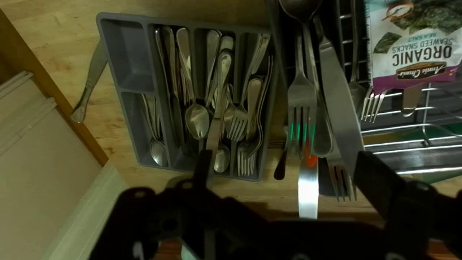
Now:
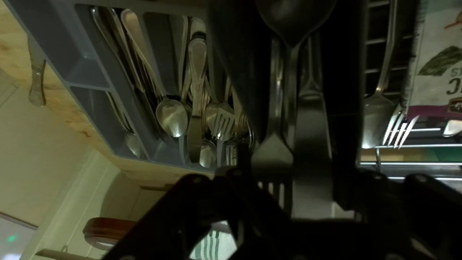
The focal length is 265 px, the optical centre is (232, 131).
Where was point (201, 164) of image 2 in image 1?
[215, 168]
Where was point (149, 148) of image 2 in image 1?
[171, 155]
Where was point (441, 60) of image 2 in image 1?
[385, 42]
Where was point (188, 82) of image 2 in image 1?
[213, 89]
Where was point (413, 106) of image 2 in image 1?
[375, 78]
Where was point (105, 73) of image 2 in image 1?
[154, 78]
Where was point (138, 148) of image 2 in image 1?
[161, 155]
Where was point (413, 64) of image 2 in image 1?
[369, 45]
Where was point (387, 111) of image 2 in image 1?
[361, 93]
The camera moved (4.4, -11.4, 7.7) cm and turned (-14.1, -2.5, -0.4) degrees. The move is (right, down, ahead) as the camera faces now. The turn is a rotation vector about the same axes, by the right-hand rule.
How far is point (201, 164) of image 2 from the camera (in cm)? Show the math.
Match in image 1: (215, 168)
Lens distortion: small
With the camera's turn undone = (215, 168) rotated by (14.1, 2.5, 0.4) degrees = (227, 102)
Parallax in y = 102 - 164 = -62 px
Pixels from centre = 102 - 131 = -29 px
Depth = (focal length * move down - pixels from centre * move ahead) / parallax = (265 * (-11.4) - (-29) * 7.7) / (-62) = (-3021 - (-223.3)) / (-62) = -2797.7 / (-62) = 45.1 cm
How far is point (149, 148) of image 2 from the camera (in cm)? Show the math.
Match in image 1: (171, 155)
Lens distortion: small
With the camera's turn undone = (171, 155) rotated by (14.1, 2.5, 0.4) degrees = (183, 89)
Parallax in y = 89 - 148 = -59 px
Pixels from centre = 89 - 131 = -42 px
Depth = (focal length * move down - pixels from centre * move ahead) / parallax = (265 * (-11.4) - (-42) * 7.7) / (-59) = (-3021 - (-323.4)) / (-59) = -2697.6 / (-59) = 45.7 cm
